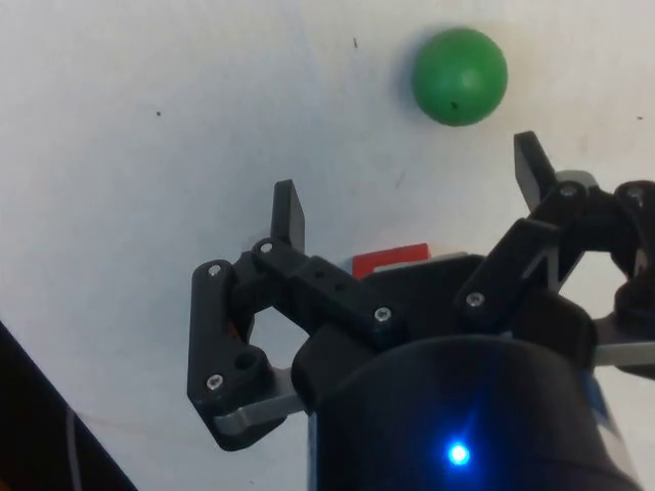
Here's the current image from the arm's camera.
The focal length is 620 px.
the ball depth estimate (mm): 272
estimated width of the ball (mm): 42
